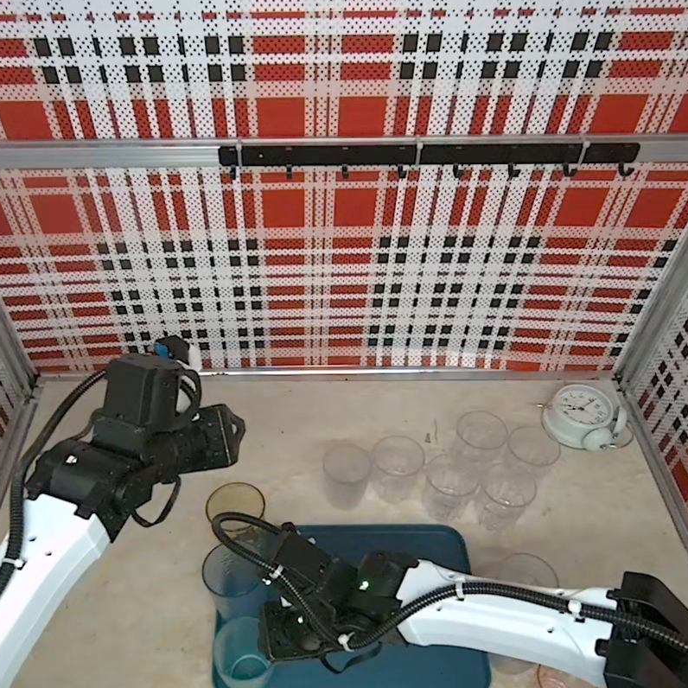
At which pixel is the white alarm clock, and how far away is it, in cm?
(582, 416), 110.8 cm
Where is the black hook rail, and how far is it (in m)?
(571, 154), 0.902 m
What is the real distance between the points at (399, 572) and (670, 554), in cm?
64.3
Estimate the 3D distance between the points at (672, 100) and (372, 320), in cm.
55.9
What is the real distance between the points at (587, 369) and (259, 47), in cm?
85.1
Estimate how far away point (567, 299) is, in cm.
115.5
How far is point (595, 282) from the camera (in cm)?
112.1
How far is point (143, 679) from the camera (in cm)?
86.5
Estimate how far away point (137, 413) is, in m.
0.547
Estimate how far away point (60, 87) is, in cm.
85.7
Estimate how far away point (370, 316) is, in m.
1.202
